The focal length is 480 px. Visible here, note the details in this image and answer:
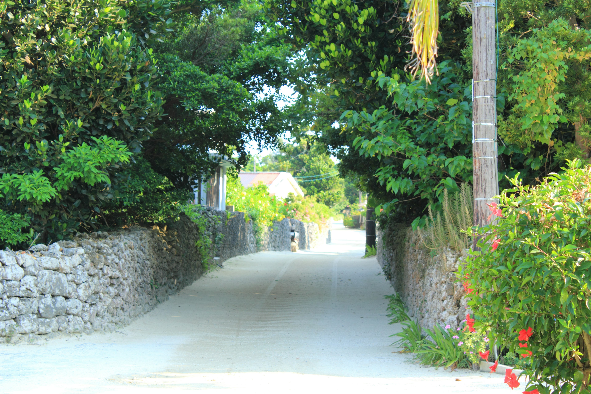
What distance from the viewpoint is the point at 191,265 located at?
44.0ft

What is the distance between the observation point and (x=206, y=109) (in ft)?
34.4

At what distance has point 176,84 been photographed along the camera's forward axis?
970cm

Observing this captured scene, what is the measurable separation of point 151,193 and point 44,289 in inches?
140

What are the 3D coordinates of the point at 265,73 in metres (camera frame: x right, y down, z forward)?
(-0.74, -3.00, 11.58)

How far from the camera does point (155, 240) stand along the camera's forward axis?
1038 cm

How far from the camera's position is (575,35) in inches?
237

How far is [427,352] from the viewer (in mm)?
6363

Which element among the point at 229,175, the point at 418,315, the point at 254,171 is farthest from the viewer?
the point at 254,171

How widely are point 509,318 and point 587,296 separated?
58 cm

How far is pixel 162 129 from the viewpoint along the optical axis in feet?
33.5

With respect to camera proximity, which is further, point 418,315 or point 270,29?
point 270,29

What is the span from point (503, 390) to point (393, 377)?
1.25 metres

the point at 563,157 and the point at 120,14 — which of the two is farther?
the point at 120,14

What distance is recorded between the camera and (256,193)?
26.1 metres

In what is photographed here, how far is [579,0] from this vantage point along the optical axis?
636 cm

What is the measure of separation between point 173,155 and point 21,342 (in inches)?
209

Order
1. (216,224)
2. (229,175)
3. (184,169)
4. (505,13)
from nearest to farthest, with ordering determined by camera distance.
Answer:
(505,13) → (184,169) → (229,175) → (216,224)

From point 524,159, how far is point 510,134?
91 centimetres

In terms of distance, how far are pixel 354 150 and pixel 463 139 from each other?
2.10 meters

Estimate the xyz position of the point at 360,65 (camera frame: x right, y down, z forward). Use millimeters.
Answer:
(1132, -2308, 8391)

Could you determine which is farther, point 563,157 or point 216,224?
point 216,224

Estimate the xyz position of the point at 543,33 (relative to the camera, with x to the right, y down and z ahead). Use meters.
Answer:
(3.16, -2.08, 6.09)
